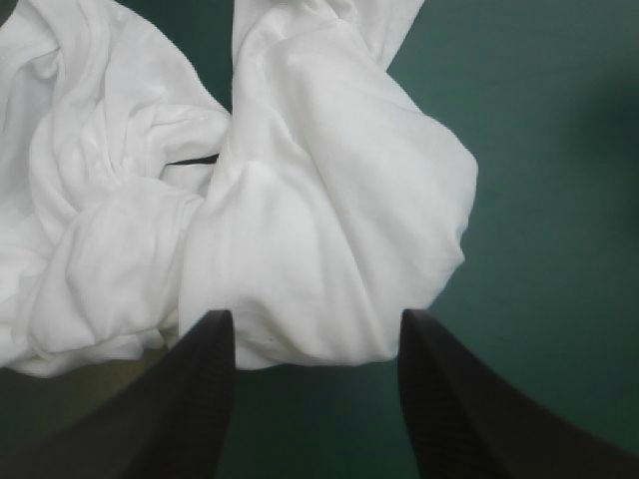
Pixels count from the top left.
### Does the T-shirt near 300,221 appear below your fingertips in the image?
No.

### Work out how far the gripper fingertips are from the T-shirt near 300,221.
~3.9 in.

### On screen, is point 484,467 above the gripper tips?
No.

